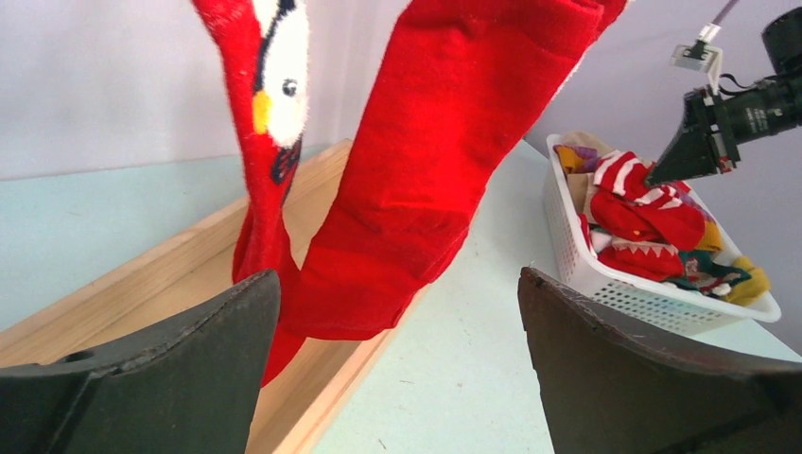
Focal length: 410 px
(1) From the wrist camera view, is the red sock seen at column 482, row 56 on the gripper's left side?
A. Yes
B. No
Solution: B
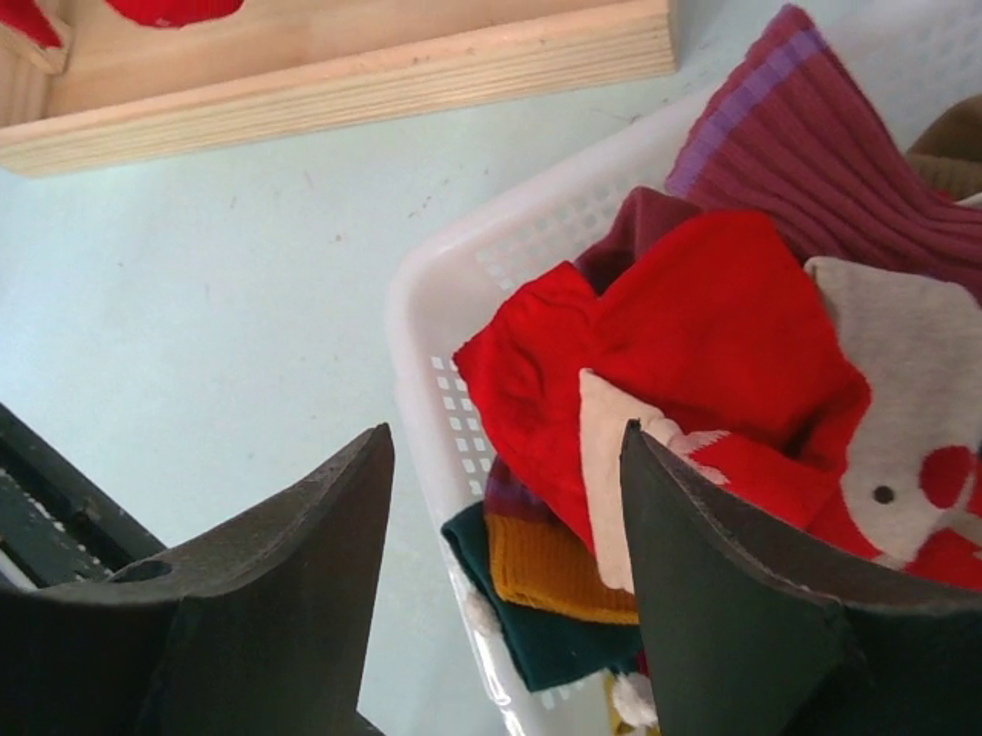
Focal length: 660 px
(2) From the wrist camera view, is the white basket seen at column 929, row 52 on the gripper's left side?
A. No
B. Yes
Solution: A
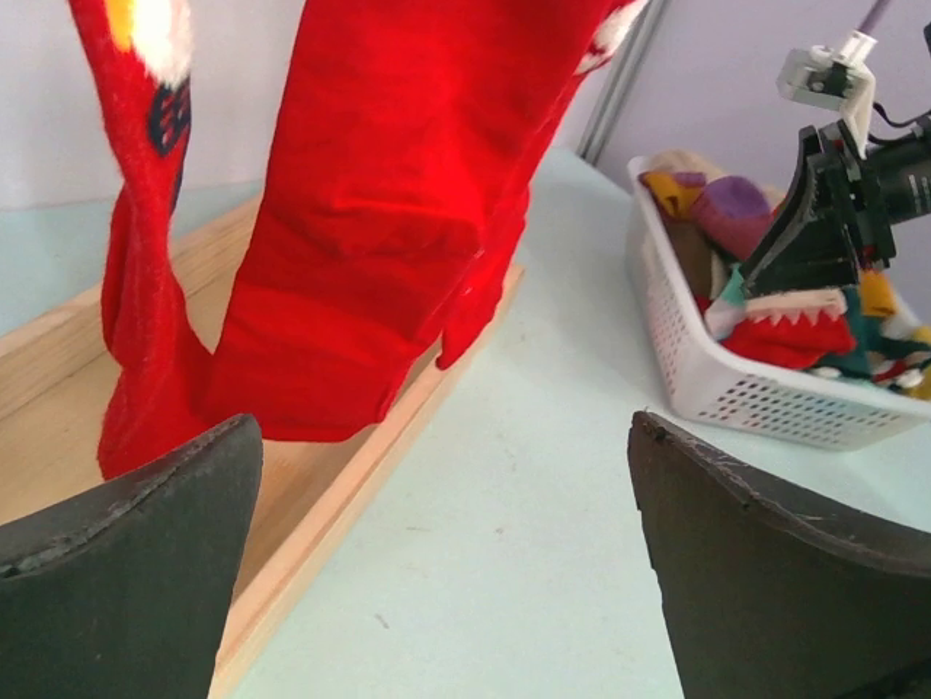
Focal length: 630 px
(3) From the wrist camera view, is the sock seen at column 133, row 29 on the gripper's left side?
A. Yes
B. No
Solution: A
